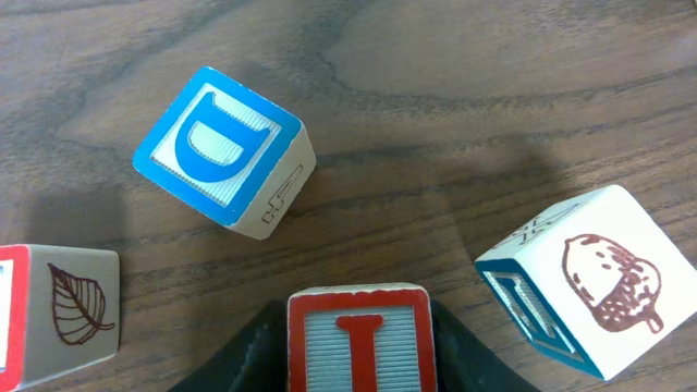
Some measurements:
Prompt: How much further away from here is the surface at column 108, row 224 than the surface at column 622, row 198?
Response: 3.0 centimetres

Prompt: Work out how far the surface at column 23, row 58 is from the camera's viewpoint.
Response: 11.9 centimetres

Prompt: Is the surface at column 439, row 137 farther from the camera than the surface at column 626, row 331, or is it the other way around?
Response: The surface at column 439, row 137

